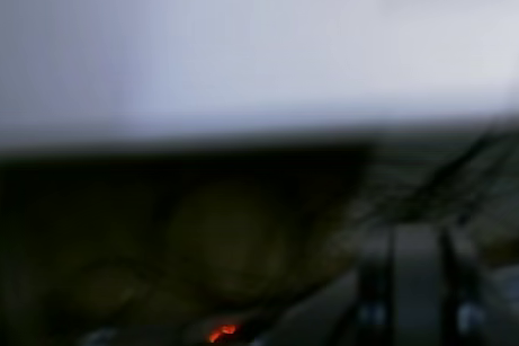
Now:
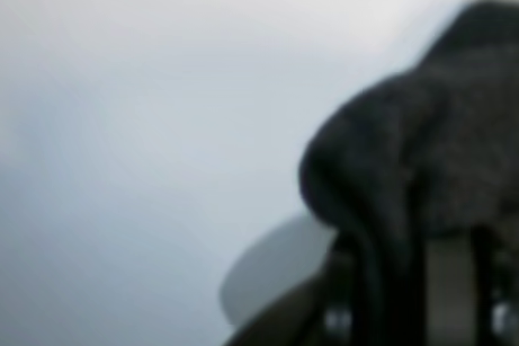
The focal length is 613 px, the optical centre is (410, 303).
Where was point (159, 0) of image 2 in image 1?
out of view
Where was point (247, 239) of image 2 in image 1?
out of view
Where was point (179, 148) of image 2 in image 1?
out of view
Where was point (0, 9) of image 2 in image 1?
out of view
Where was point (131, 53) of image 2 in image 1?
out of view
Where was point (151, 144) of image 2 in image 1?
out of view
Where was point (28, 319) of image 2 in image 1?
out of view
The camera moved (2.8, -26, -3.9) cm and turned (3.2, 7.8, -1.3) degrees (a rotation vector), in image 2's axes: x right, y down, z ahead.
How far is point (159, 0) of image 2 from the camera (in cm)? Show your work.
In image 1: out of view, so can't triangulate
Depth by eye ≈ 17.1 cm
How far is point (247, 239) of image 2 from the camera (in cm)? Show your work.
In image 1: out of view, so can't triangulate
Depth by eye ≈ 17.3 cm
